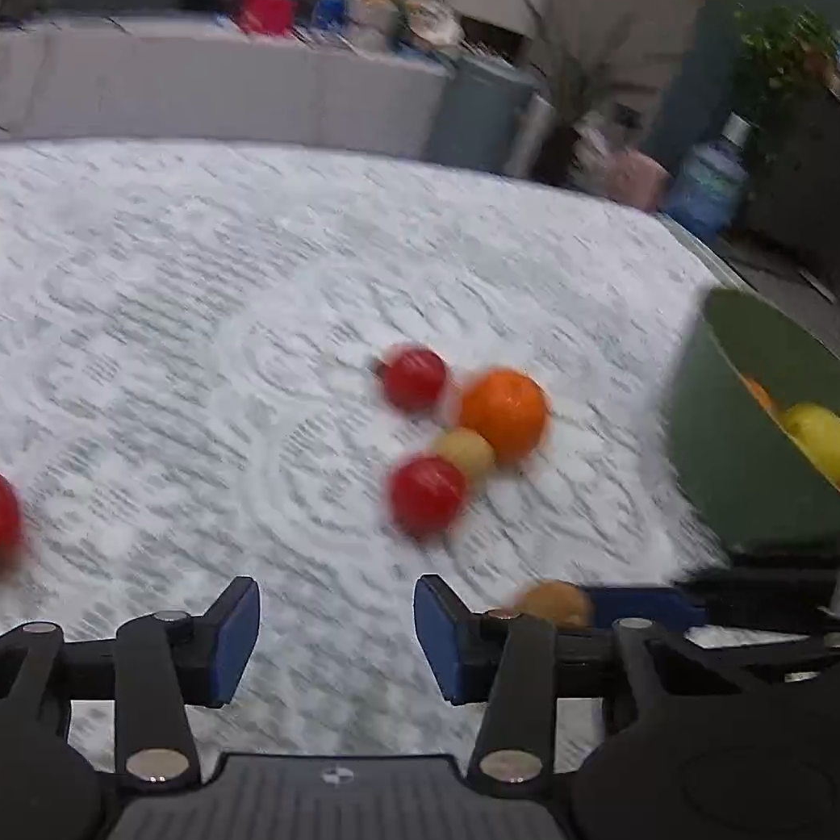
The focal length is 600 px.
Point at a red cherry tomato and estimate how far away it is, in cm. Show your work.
Pixel: (424, 488)
Edge pixels: (427, 455), (427, 537)
Size in pixels = 537 - 455 = 82 px
Physical size: about 3.1 cm
Distance = focal length * physical size / size in pixels = 600 * 3.1 / 82 = 22.7 cm
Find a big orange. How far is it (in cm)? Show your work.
Pixel: (505, 408)
Edge pixels: (474, 382), (538, 442)
Size in pixels = sqrt((538 - 474)^2 + (442 - 382)^2) = 88 px
Physical size: about 3.8 cm
Distance = focal length * physical size / size in pixels = 600 * 3.8 / 88 = 25.9 cm
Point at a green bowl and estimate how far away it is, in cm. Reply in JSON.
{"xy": [752, 485], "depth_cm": 22.8}
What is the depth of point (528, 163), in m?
1.838
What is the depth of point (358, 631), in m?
0.200
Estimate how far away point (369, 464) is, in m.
0.253
